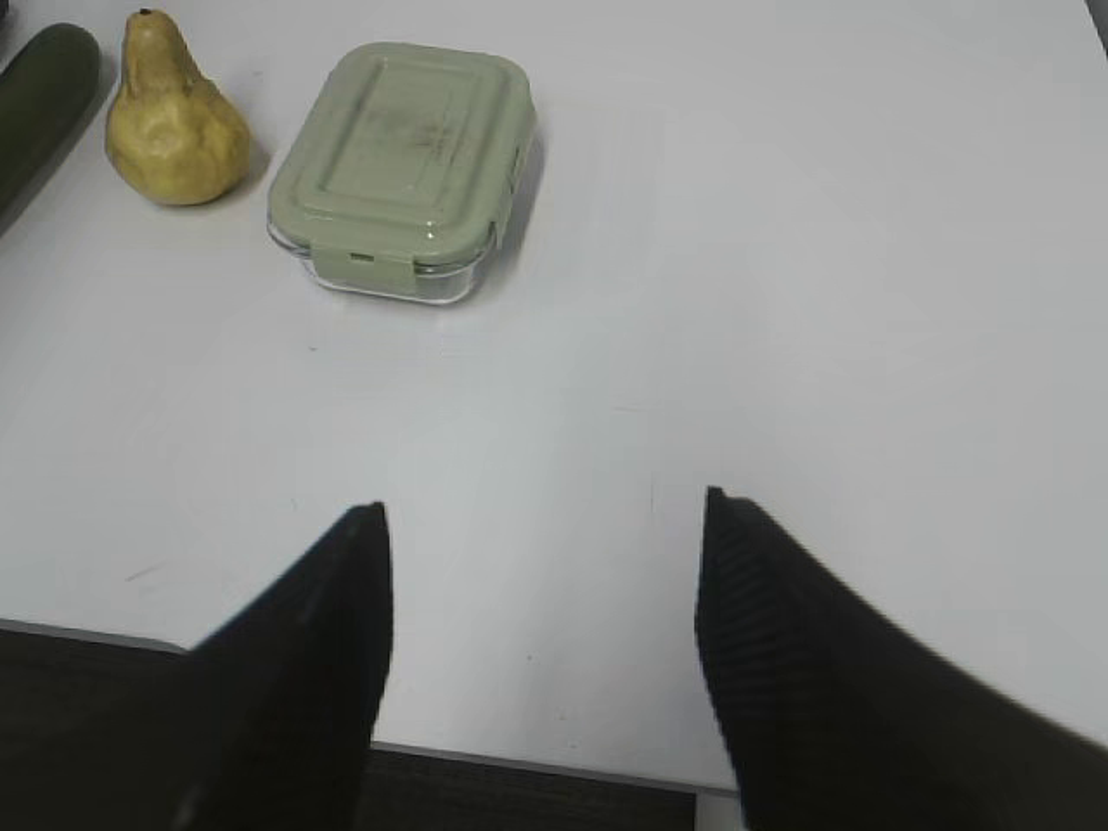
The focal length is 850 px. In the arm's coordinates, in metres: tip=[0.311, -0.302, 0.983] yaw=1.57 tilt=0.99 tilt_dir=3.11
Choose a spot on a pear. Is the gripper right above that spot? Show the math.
Pear: at (179, 139)
Going straight down, the gripper lands at: (520, 784)
Error right in the image ≈ -0.165 m
Error up in the image ≈ 0.281 m
Image right, in the arm's axes = (cos(yaw), sin(yaw)) = (cos(1.57), sin(1.57)) = (0.001, 1.000)
Image up, in the arm's axes = (-sin(yaw), cos(yaw)) = (-1.000, 0.001)
Move = error right * image right + error up * image up = -0.165 * (0.001, 1.000) + 0.281 * (-1.000, 0.001) = (-0.281, -0.165) m
Goal = tip + move = (0.311, -0.302) + (-0.281, -0.165) = (0.030, -0.467) m
Length of the move = sqrt((-0.281)^2 + (-0.165)^2) = 0.326 m
Lined up (within 0.02 m)? 0.326 >= 0.02, so no
